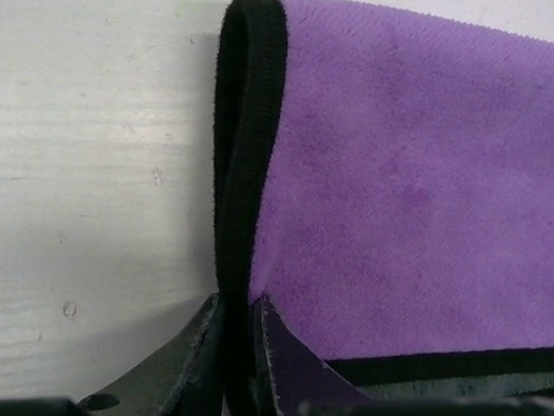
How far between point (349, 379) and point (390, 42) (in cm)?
11.1

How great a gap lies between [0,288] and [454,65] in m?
0.157

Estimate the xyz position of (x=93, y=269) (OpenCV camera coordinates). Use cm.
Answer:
(-5.4, 1.8, 13.9)

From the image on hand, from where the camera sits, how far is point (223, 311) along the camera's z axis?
132mm

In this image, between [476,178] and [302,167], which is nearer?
[302,167]

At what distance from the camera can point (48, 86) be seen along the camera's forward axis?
135 mm

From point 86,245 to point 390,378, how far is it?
11.0 centimetres

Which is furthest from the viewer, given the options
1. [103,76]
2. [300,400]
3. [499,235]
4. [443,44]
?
[499,235]

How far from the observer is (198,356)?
9.4cm

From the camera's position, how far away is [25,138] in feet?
0.435

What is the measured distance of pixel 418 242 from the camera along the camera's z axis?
0.168 metres

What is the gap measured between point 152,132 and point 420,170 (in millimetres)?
91

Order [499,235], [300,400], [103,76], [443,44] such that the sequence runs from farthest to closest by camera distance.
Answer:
1. [499,235]
2. [443,44]
3. [103,76]
4. [300,400]

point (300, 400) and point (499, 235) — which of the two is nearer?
point (300, 400)

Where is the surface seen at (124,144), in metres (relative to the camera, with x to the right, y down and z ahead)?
(-0.046, -0.019, 0.142)

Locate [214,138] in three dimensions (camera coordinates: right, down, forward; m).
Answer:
(-0.019, -0.021, 0.148)

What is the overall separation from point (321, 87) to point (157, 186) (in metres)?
0.059

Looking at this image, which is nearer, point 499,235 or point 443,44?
point 443,44

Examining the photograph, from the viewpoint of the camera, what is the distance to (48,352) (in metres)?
0.134

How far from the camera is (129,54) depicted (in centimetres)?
14.3

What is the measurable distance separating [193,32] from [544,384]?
18.8cm

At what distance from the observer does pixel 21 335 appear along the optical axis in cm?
13.2

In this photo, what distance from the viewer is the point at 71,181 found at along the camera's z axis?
13.7 cm
